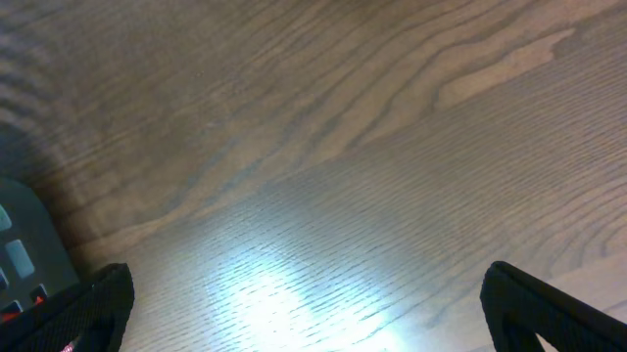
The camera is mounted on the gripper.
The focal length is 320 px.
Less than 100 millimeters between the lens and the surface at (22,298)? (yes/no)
no
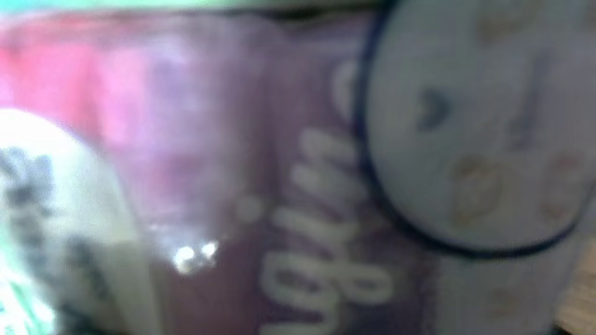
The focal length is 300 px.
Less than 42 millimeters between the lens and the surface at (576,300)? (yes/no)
no
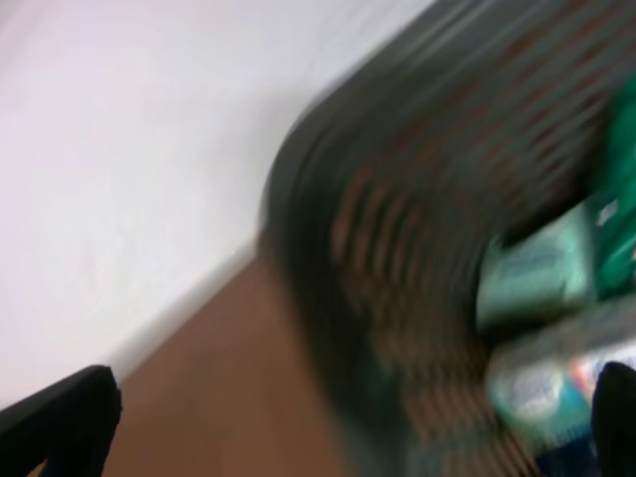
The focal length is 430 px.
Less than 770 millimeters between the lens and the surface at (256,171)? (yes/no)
yes
